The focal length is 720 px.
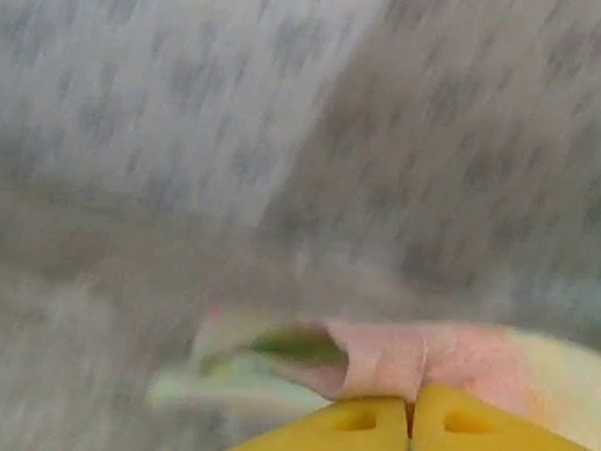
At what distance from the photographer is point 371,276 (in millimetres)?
669

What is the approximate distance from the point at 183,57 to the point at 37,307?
8.68 inches

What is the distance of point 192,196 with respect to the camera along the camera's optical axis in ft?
2.03

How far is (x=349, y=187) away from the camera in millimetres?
588

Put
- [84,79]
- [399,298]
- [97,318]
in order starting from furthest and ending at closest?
[399,298], [97,318], [84,79]

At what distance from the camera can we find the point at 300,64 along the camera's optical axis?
49.1 centimetres

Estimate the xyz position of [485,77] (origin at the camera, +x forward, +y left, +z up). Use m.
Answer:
(0.479, -0.127, 0.102)

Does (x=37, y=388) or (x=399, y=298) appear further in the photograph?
(x=399, y=298)

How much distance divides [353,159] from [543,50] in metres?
0.17

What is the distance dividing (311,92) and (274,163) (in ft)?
0.28

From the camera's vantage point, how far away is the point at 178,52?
49.7 centimetres

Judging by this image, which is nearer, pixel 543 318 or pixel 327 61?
pixel 327 61

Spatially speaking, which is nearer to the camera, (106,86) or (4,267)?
(106,86)

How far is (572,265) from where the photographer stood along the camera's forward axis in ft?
2.10

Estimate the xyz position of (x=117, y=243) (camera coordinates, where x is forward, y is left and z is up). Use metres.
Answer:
(0.617, 0.148, -0.014)

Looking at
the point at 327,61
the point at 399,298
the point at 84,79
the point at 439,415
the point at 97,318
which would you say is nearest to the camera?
the point at 439,415

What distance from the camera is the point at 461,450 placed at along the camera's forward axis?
0.07 meters

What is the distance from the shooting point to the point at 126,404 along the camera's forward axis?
21.58 inches

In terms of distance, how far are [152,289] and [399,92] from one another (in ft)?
0.85

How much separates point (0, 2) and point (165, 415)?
30.6 cm

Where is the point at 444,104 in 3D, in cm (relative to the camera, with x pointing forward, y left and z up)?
(50.4, -10.4, 8.7)

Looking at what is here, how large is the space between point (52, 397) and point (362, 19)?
33.9cm

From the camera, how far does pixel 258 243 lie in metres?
0.66
